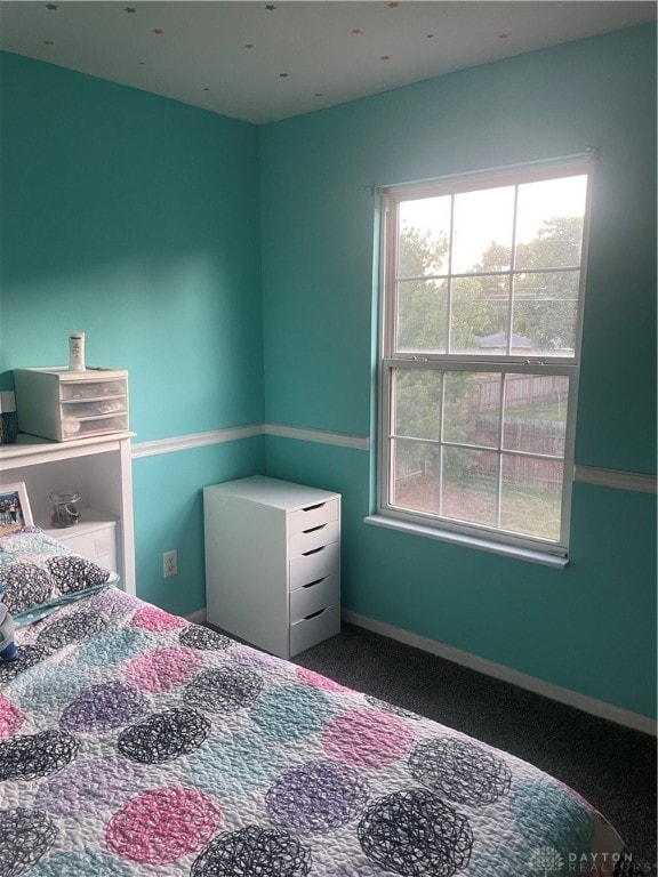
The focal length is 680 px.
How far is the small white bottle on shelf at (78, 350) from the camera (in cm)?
245.3
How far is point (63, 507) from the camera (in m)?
2.559
